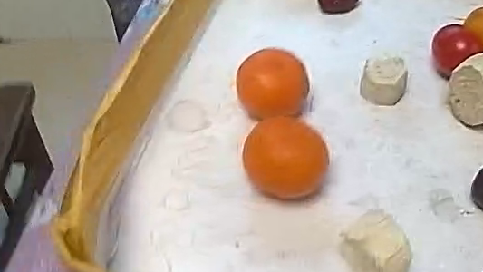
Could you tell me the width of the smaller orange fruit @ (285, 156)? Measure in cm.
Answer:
Maybe 3 cm.
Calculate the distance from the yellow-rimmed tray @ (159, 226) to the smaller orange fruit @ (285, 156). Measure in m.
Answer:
My estimate is 0.06 m.
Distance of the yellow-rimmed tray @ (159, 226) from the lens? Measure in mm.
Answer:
Looks like 224 mm.
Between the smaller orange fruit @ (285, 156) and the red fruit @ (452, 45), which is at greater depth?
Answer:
The red fruit lies farther out.
